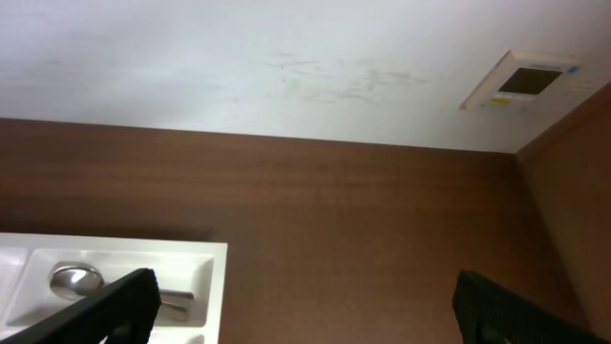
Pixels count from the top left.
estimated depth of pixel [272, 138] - 63.7 centimeters
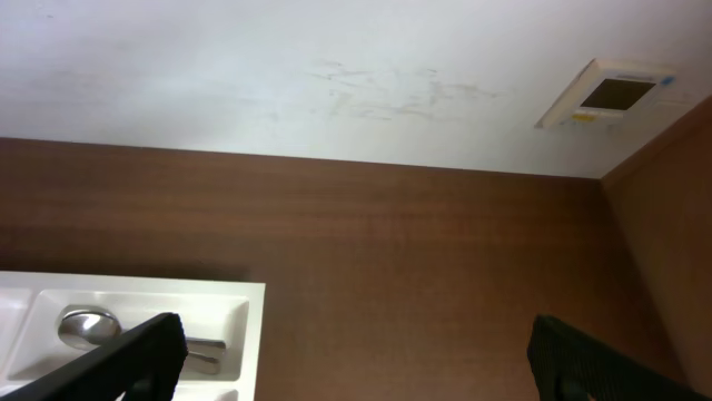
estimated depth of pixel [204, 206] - 56.0 centimeters
